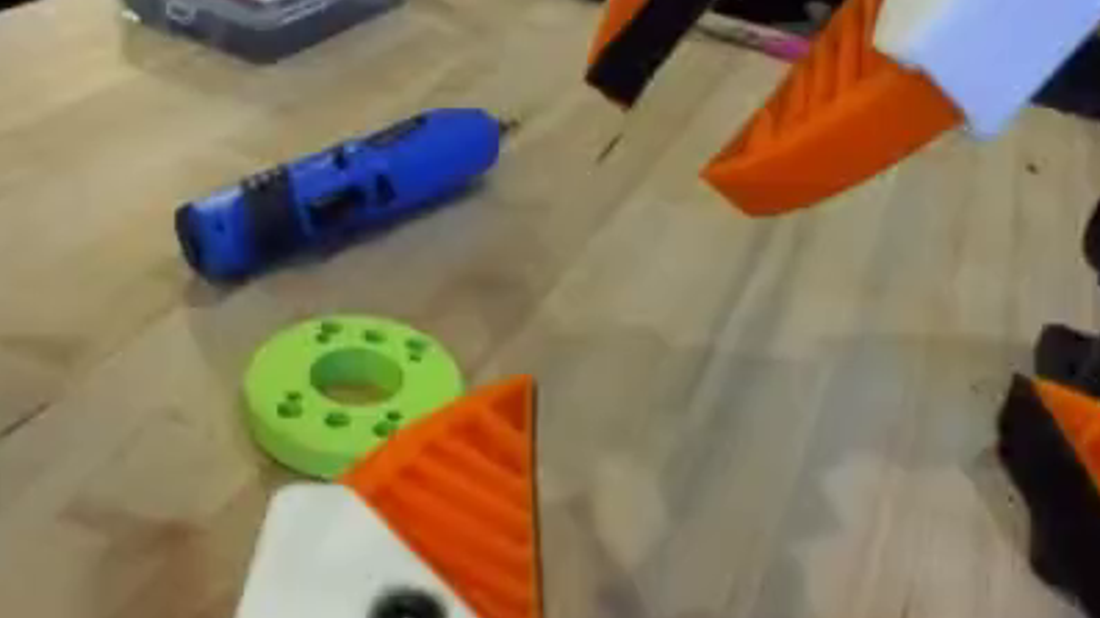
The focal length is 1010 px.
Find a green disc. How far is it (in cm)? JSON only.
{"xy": [350, 375], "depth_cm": 43.2}
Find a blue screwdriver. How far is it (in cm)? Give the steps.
Position in the image: (306, 206)
Opposite edges: (330, 147), (361, 233)
Apparent size = √((361 − 330)² + (233 − 147)²) = 91 px
Actual size ≈ 4.6 cm
Distance = focal length × actual size ÷ apparent size = 1010 × 4.6 ÷ 91 = 51.1 cm
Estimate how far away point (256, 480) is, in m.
0.385
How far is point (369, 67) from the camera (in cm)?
71.0
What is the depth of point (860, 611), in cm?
37.9
